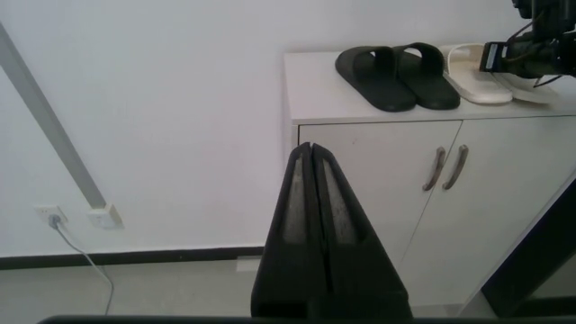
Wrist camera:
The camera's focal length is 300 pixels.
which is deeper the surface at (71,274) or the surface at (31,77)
The surface at (71,274)
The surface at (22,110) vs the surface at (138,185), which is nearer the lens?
The surface at (22,110)
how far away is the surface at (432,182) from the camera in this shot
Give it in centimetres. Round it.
Approx. 42 cm
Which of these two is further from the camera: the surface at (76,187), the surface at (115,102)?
The surface at (76,187)
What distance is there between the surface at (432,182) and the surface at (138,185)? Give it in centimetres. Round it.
Approx. 64 cm
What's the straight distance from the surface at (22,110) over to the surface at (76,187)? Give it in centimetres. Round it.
Approx. 21 cm
